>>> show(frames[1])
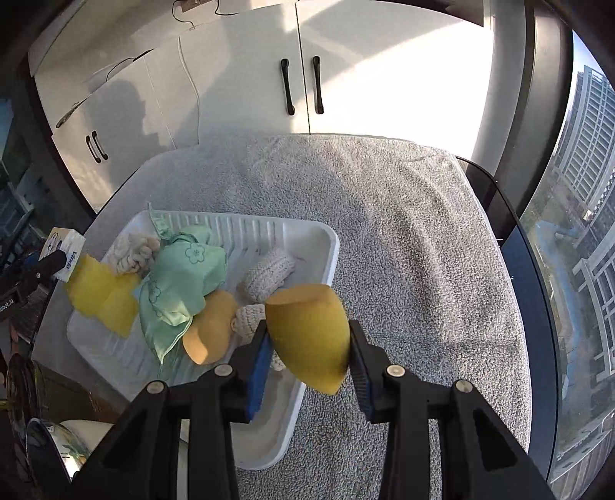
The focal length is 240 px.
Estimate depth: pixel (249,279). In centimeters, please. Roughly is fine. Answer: about 19 cm
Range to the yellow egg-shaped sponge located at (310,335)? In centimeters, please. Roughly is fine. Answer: about 9 cm
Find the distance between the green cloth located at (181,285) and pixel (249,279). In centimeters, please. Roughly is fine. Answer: about 6 cm
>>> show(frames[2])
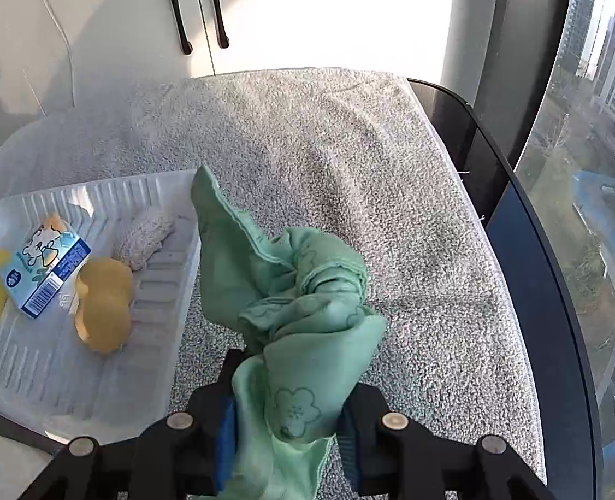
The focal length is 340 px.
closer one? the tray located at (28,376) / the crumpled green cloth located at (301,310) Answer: the crumpled green cloth
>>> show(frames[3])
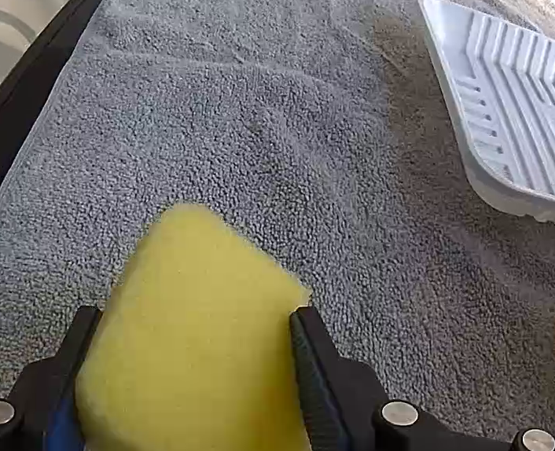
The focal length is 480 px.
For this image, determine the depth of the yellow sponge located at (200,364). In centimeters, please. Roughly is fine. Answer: about 10 cm
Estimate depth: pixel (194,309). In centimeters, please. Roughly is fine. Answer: about 10 cm
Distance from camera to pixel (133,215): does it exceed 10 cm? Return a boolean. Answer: true
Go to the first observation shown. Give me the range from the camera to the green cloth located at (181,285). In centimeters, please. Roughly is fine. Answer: about 13 cm
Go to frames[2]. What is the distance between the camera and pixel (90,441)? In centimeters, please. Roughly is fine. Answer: about 6 cm
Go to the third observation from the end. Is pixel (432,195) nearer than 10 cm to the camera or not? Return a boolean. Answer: false
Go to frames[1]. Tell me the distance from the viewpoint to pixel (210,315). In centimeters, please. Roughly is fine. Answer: about 15 cm
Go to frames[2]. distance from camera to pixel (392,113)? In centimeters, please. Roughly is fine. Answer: about 34 cm
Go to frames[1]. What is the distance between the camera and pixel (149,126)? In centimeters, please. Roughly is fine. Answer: about 46 cm
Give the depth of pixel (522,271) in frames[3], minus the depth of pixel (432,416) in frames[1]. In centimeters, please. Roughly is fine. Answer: 15 cm
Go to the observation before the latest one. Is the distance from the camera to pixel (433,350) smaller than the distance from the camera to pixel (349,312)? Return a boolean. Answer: false
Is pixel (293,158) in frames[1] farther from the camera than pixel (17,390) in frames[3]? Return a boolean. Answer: true
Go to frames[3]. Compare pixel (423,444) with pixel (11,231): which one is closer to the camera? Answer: pixel (423,444)
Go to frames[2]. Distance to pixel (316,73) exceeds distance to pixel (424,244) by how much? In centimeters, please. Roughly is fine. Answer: about 18 cm
